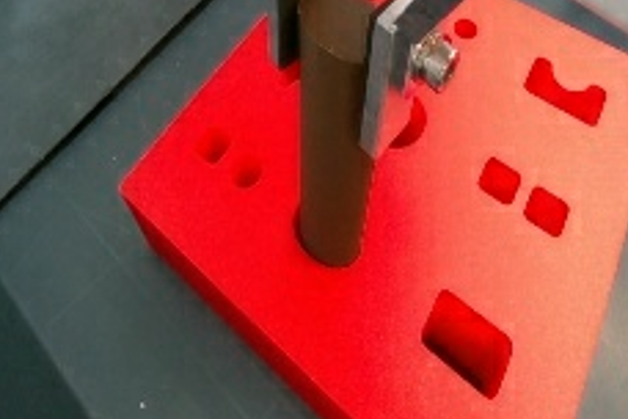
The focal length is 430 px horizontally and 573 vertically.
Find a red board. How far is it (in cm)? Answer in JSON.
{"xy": [510, 210], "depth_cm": 21.6}
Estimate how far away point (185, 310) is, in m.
0.255
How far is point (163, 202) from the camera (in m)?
0.231
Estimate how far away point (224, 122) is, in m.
0.255
